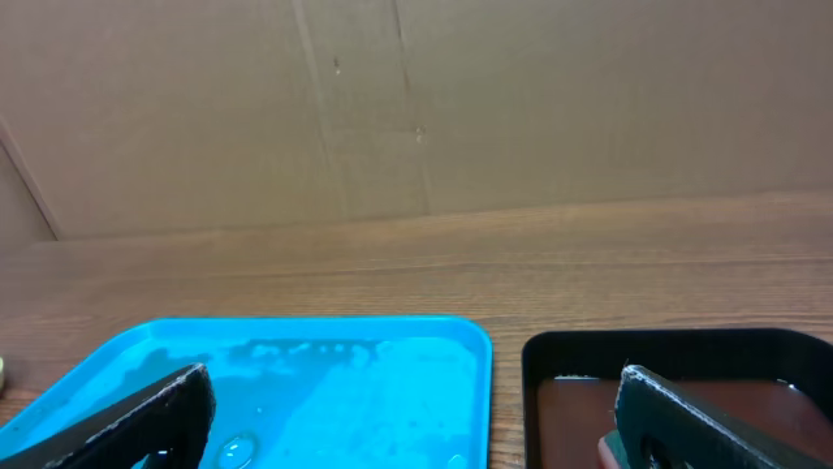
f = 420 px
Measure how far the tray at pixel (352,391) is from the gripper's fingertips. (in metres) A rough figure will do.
about 0.27 m
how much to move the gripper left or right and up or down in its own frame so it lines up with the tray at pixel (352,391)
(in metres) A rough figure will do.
left by 0.05 m and down by 0.19 m
